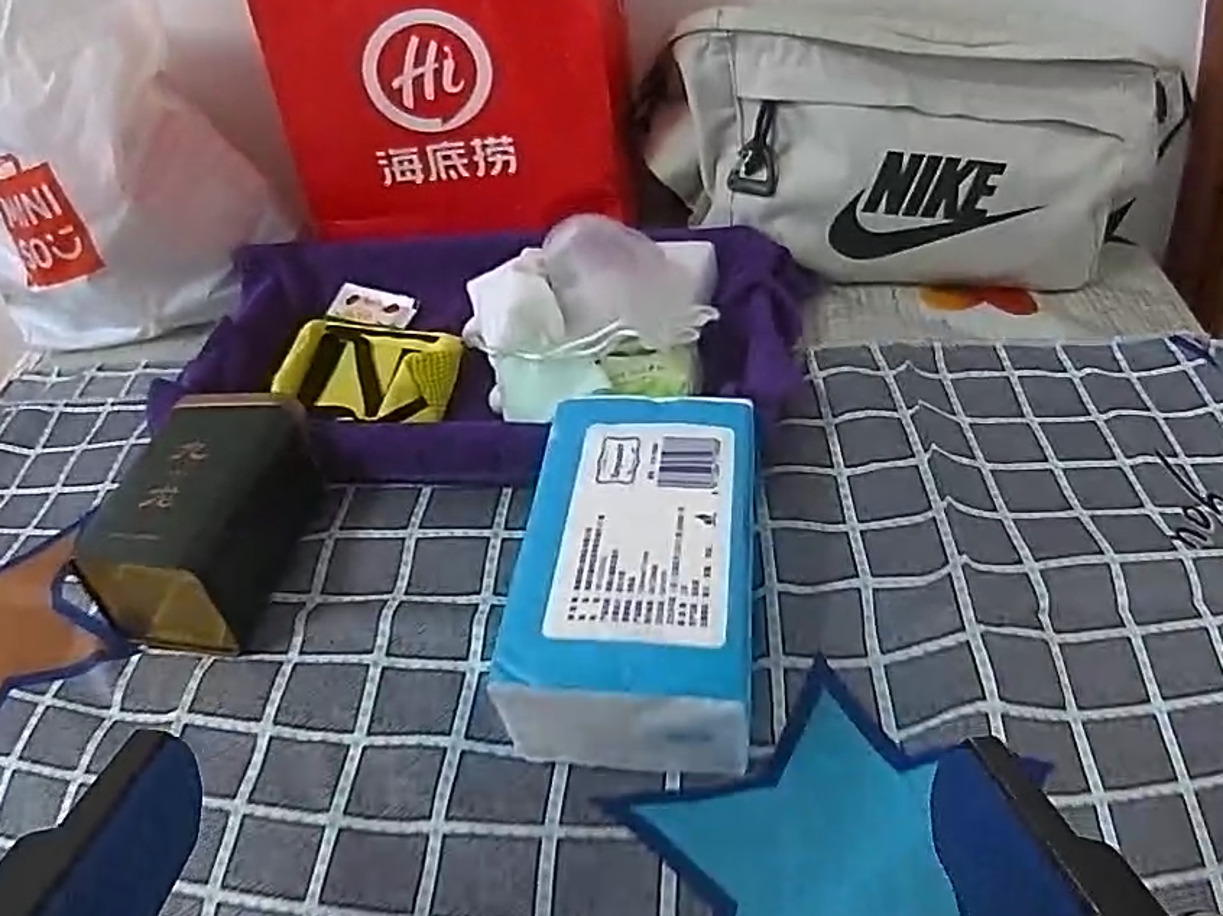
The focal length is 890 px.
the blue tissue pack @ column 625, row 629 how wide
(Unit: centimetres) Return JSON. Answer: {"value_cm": 8.8}
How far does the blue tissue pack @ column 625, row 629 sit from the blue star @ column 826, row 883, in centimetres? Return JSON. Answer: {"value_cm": 11.5}
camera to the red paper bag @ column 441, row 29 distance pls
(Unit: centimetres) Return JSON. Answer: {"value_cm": 49.6}
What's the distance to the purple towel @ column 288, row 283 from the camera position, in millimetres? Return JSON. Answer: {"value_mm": 586}
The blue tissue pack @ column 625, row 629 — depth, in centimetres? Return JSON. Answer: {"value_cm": 30.6}
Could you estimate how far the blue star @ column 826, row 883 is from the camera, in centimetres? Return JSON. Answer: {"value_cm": 27.6}
